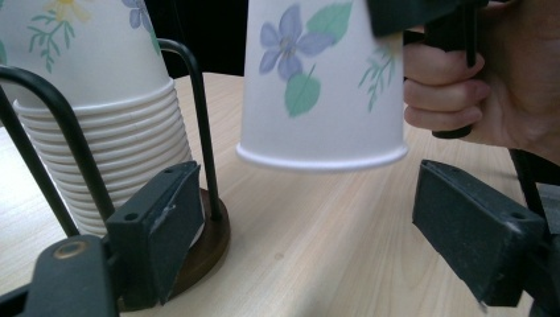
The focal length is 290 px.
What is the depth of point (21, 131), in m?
0.149
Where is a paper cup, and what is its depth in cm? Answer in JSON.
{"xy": [324, 101], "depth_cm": 9.2}
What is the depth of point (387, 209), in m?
0.233
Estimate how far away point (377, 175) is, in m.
0.279
